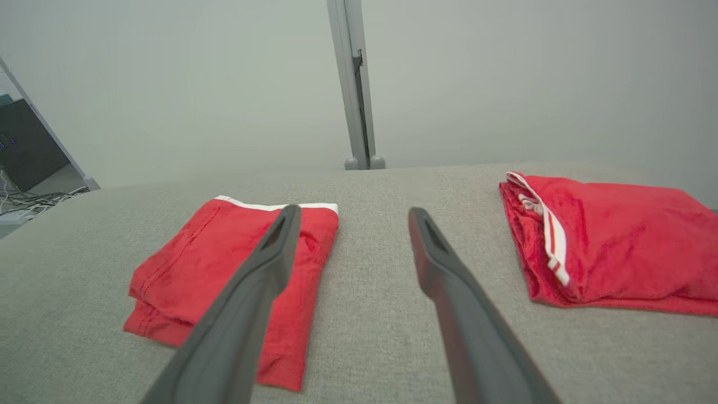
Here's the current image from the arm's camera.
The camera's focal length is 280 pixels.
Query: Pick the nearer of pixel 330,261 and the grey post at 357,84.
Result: Of the two, pixel 330,261 and the grey post at 357,84, the one nearest the camera is pixel 330,261.
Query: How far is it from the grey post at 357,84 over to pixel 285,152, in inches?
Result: The grey post at 357,84 and pixel 285,152 sit about 10.5in from each other.
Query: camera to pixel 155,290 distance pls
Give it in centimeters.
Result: Looking through the camera, pixel 155,290 is about 21.9cm away.
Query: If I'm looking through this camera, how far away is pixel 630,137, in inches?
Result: Pixel 630,137 has a depth from the camera of 23.4in.
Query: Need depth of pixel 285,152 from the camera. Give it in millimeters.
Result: Pixel 285,152 lies at roughly 763mm from the camera.
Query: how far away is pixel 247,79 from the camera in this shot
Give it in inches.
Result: In this image, the depth of pixel 247,79 is roughly 26.0in.
